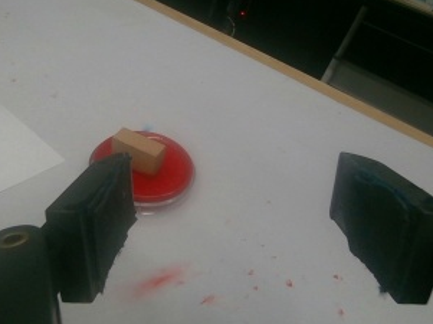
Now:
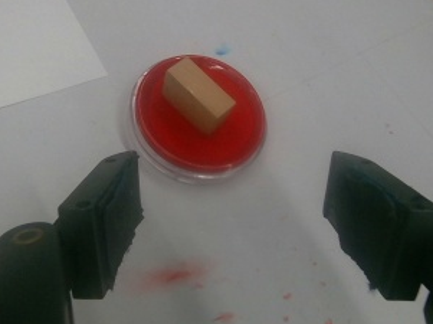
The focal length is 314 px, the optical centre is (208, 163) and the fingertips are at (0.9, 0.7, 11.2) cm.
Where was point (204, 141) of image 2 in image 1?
[152, 180]
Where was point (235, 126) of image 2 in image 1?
[170, 167]
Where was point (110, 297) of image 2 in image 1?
[100, 302]
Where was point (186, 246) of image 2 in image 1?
[161, 257]
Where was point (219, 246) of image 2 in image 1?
[187, 251]
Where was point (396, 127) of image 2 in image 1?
[285, 147]
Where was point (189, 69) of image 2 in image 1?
[127, 132]
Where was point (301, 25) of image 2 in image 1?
[196, 101]
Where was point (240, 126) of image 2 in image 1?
[175, 166]
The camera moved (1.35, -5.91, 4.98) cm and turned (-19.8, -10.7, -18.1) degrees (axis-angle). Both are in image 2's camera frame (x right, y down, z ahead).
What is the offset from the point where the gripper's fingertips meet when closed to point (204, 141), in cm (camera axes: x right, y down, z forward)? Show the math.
In image 1: (152, 180)
Lens distortion: small
With the camera's turn undone = (152, 180) rotated by (19.8, 10.7, 18.1) degrees = (225, 61)
Shift in y = 61 - 141 = -80 px
Pixels from centre = 61 - 163 = -102 px
Depth = (focal length × move down - pixels from centre × move ahead) / shift = (314 × (-5.91) - (-102) × 4.98) / (-80) = (-1855.74 - (-507.96)) / (-80) = -1347.78 / (-80) = 16.8 cm
Right of the camera = (x - centre x) × depth / focal length = (204 - 208) × 16.8 / 314 = -0.2 cm
Down from the camera = (y - centre y) × depth / focal length = (141 - 163) × 16.8 / 314 = -1.2 cm
From the fingertips = (right, down, depth) - fingertips = (-0.2, -1.2, 16.8) - (0.9, 0.7, 11.2) = (-1.1, -1.9, 5.6) cm
Between the fingers? no
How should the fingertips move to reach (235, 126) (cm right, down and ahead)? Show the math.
In image 1: (170, 167)
Lens distortion: small
With the camera's turn undone = (170, 167) rotated by (19.8, 10.7, 18.1) degrees = (247, 53)
Shift in y = 53 - 126 = -73 px
Pixels from centre = 53 - 163 = -110 px
Depth = (focal length × move down - pixels from centre × move ahead) / shift = (314 × (-5.91) - (-110) × 4.98) / (-73) = (-1855.74 - (-547.8)) / (-73) = -1307.94 / (-73) = 17.9 cm
Right of the camera = (x - centre x) × depth / focal length = (235 - 208) × 17.9 / 314 = 1.5 cm
Down from the camera = (y - centre y) × depth / focal length = (126 - 163) × 17.9 / 314 = -2.1 cm
From the fingertips = (right, down, depth) - fingertips = (1.5, -2.1, 17.9) - (0.9, 0.7, 11.2) = (0.6, -2.8, 6.7) cm
Between the fingers? no
